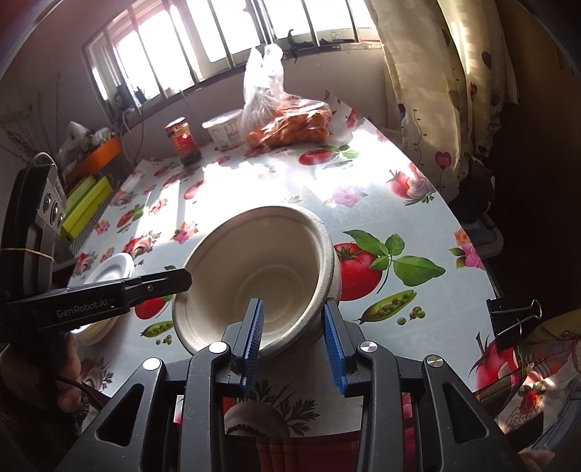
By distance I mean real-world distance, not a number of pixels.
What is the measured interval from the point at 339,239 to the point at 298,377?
0.480 ft

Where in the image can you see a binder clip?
[508,316]

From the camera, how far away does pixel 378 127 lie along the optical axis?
0.661 metres

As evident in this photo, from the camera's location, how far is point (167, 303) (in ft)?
0.784

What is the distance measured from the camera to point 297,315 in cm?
16.3

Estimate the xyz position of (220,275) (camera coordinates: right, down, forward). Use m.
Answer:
(-0.062, 0.025, 0.192)

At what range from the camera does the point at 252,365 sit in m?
0.076

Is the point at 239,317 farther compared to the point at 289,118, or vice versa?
the point at 289,118

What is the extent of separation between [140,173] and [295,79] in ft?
2.016

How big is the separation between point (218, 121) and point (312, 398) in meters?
0.586

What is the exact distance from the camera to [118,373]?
0.180 metres

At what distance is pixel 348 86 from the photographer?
0.571 meters

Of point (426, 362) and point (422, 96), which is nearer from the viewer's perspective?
point (426, 362)

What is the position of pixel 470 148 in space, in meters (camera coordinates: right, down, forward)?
(0.499, -0.272, 0.421)

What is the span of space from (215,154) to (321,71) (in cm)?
42.8

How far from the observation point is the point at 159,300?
0.246 metres

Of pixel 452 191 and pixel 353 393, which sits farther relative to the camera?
pixel 452 191

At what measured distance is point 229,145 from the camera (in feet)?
1.793
